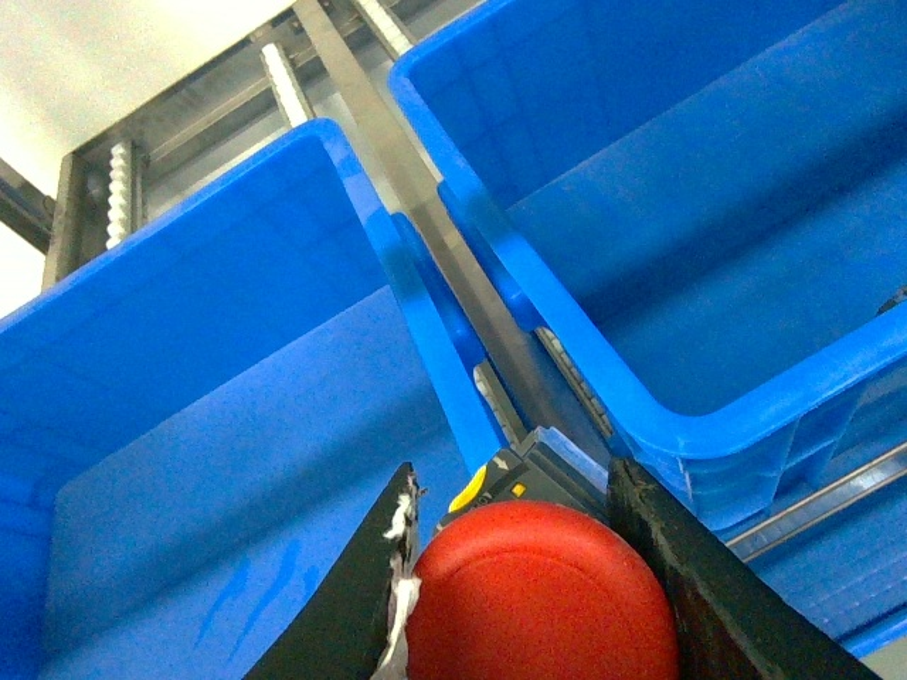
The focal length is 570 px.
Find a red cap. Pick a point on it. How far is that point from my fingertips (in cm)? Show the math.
Where the fingertips would meet: at (516, 483), depth: about 10.0 cm
Red cap: at (536, 594), depth: about 7.3 cm
Forward = object depth - fingertip depth = 7.3 - 10.0 = -2.7 cm
Right of the fingertips: about 0.0 cm
Down from the fingertips: about 0.8 cm
Straight-line distance = sqrt(forward^2 + right^2 + down^2) = sqrt((-2.7)^2 + 0.0^2 + 0.8^2) = 2.8 cm
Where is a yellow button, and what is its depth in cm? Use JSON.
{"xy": [474, 488], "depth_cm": 10.5}
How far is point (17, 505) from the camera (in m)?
0.473
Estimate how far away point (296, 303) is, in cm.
47.3
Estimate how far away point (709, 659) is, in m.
0.067
